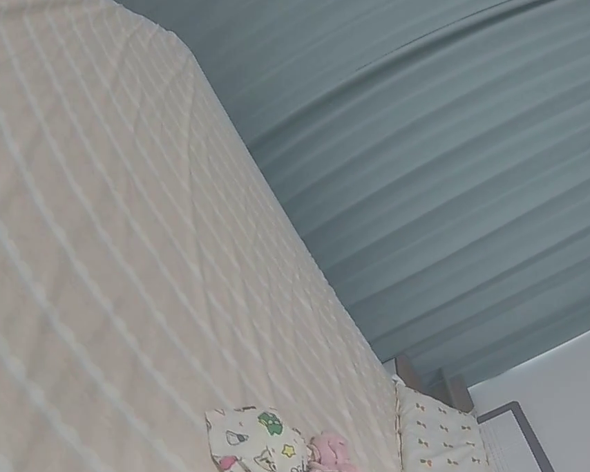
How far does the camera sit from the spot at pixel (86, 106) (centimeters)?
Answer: Approx. 64.7 centimeters
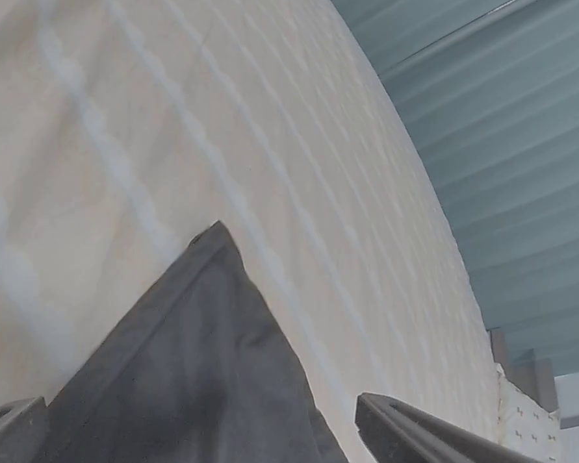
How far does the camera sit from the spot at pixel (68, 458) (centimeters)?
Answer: Approx. 9.3 centimeters
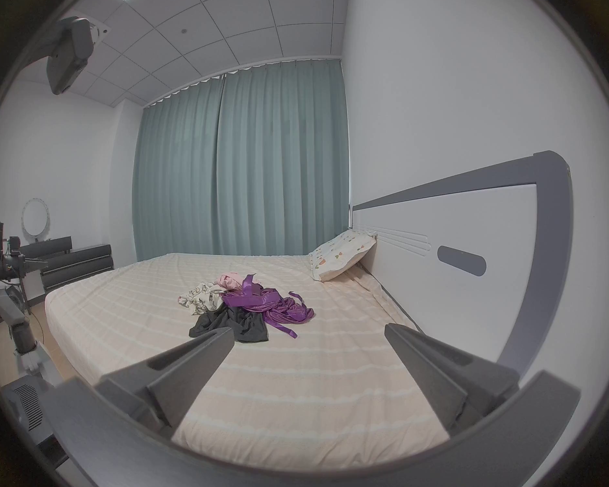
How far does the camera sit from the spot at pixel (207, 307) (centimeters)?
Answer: Approx. 53.3 centimeters
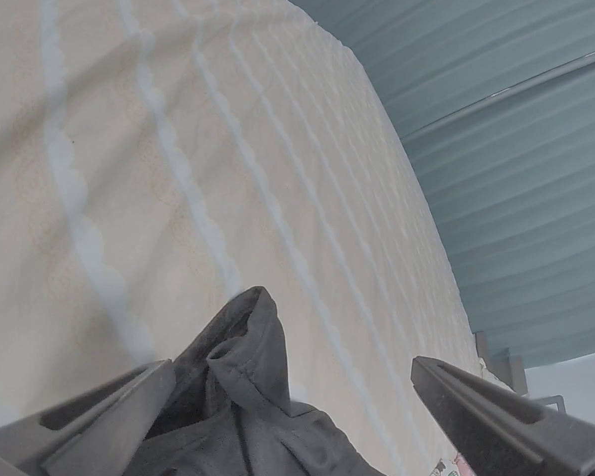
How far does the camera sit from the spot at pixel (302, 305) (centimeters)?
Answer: Approx. 22.5 centimeters
